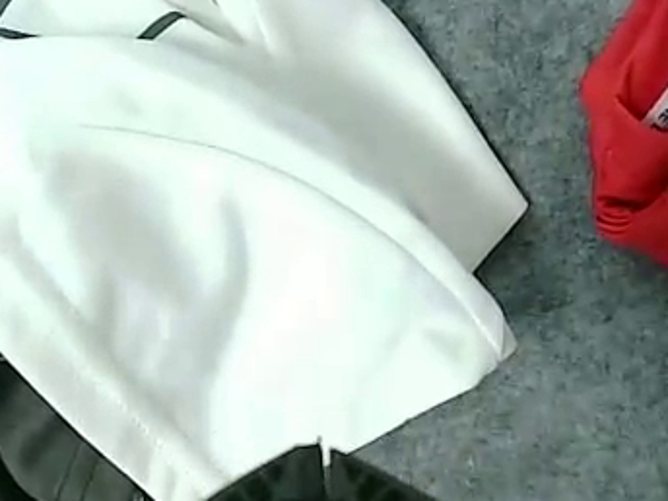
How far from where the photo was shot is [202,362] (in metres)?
0.221

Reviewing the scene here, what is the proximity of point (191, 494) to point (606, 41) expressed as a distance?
0.182m

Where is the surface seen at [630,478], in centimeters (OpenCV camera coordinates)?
(9.0, 6.9, 25.7)

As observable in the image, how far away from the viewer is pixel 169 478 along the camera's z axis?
0.751 ft

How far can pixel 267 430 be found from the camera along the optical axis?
9.08 inches

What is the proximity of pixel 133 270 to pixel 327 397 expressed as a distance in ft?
0.194

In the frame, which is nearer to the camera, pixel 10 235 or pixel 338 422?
pixel 10 235

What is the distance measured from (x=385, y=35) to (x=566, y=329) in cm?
10.5

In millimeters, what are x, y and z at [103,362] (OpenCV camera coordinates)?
(-53, 26, 203)

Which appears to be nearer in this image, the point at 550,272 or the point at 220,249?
the point at 220,249

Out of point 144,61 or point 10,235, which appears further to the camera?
point 144,61

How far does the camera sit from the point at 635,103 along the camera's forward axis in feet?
0.809

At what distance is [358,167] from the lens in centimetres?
22.4

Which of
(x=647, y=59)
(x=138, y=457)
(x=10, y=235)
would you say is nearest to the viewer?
(x=10, y=235)

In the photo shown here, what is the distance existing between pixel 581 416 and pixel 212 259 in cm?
12.5

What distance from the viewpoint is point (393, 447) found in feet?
0.891

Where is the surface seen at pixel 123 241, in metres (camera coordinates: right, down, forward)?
(-0.049, -0.002, 0.206)

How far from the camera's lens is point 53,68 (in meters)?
0.216

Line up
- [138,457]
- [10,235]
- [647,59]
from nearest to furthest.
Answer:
[10,235]
[138,457]
[647,59]

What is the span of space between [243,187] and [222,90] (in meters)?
0.026

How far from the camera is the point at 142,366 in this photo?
0.691 feet

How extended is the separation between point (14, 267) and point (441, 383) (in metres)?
0.104

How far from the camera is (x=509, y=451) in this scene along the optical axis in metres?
0.265
